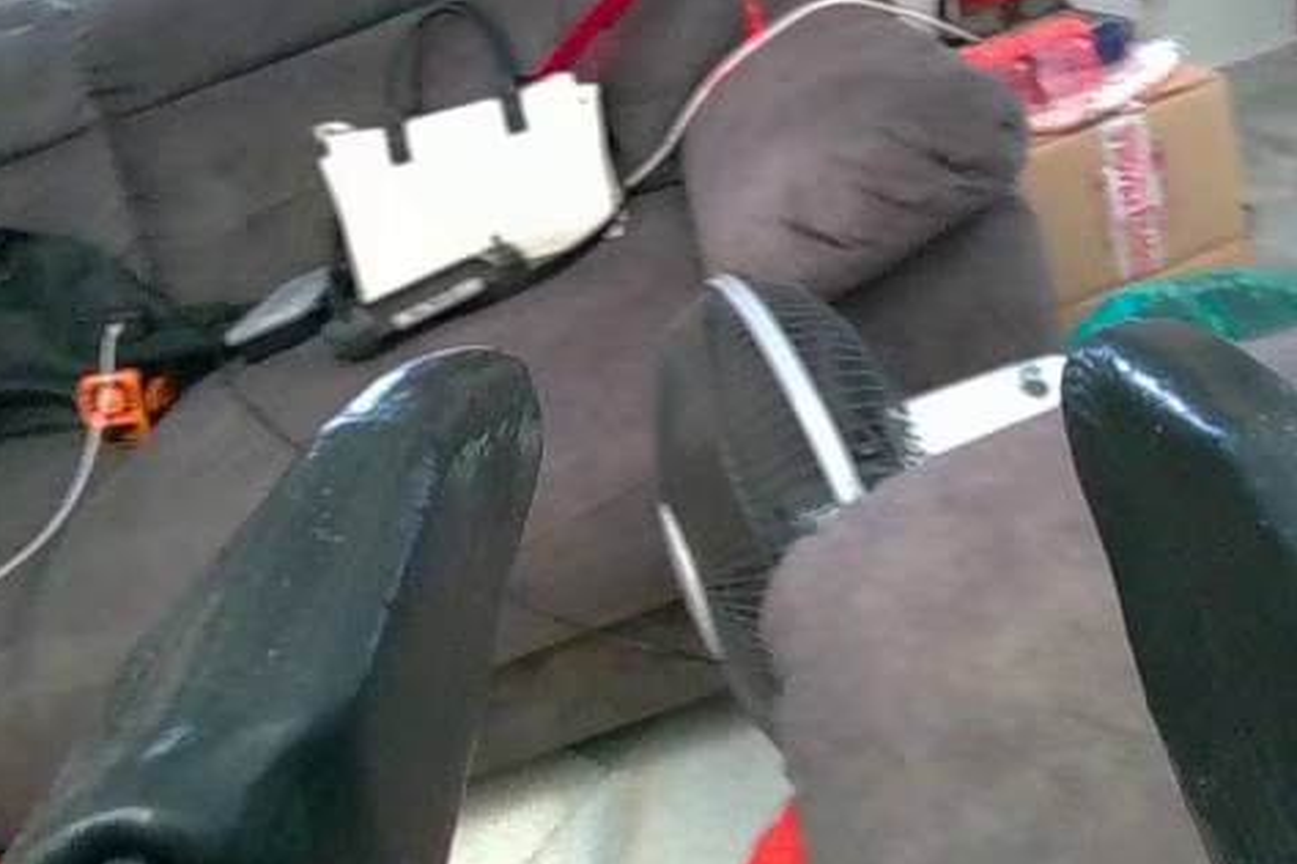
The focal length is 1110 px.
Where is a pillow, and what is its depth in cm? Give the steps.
Location: (848, 144)
Edges: (698, 231), (971, 68)
Span in pixels = √((971 − 698)² + (231 − 68)²) = 318 px
Physical span ≈ 25.6 cm
Distance = focal length × physical span ÷ span in pixels = 1110 × 25.6 ÷ 318 = 89.4 cm
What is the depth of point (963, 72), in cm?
86.6
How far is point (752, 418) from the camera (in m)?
0.60
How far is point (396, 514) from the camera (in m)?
0.07
